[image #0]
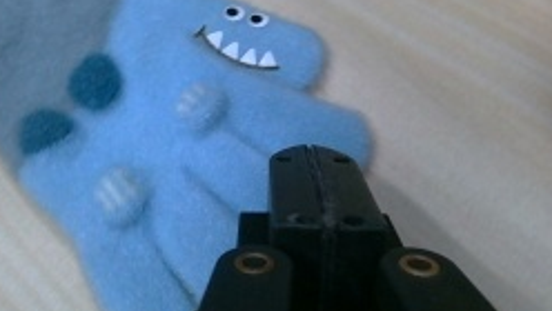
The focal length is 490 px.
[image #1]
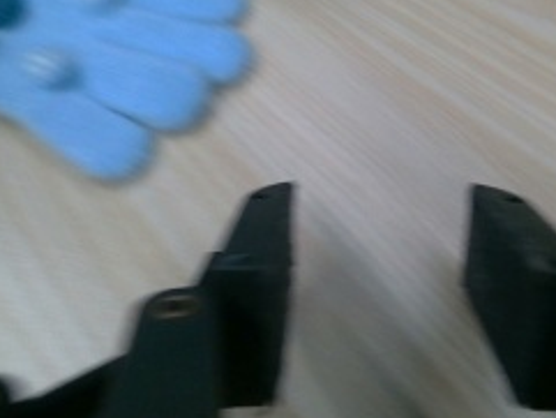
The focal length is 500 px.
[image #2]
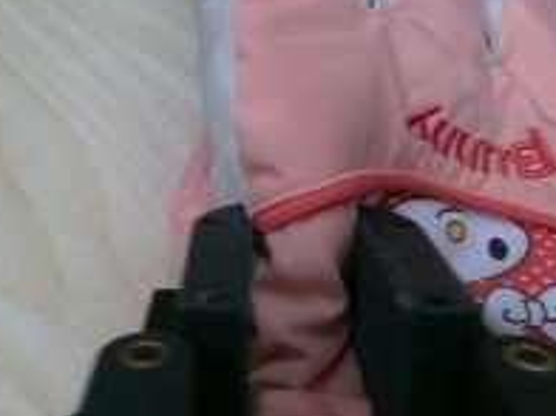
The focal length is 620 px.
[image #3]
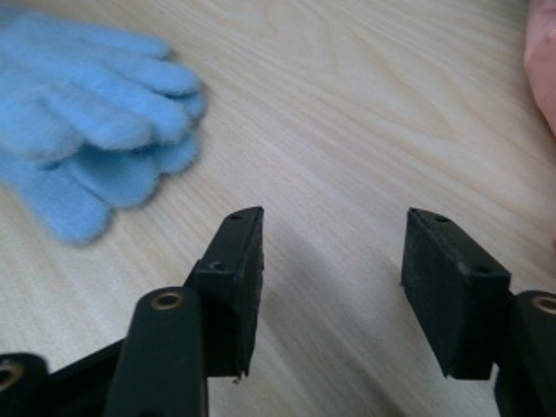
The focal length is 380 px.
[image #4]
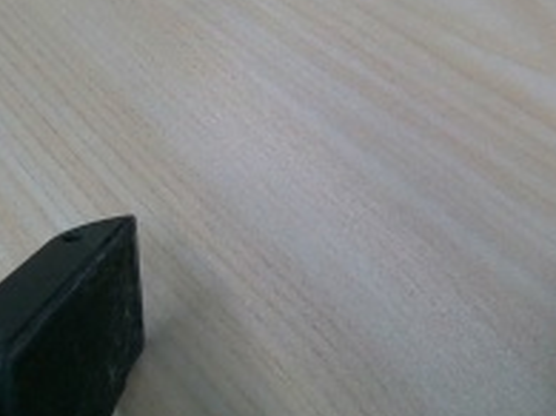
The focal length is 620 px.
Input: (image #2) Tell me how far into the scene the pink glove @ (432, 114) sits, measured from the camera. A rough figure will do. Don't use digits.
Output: ten centimetres
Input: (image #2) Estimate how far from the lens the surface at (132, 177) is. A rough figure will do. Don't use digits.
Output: fourteen centimetres
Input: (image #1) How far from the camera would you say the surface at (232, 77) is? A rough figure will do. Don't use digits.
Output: fourteen centimetres
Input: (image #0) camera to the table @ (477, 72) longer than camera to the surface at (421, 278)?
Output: yes
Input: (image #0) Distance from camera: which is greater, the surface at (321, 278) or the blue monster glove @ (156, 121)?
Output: the blue monster glove @ (156, 121)
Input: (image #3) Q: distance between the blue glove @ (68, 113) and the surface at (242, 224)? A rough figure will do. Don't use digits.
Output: eight centimetres
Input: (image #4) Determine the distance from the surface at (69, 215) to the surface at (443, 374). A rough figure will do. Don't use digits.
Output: seven centimetres
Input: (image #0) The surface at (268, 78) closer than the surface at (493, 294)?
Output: no
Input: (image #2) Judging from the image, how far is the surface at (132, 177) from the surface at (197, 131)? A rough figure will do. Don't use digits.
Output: two centimetres
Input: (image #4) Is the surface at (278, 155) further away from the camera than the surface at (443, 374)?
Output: yes
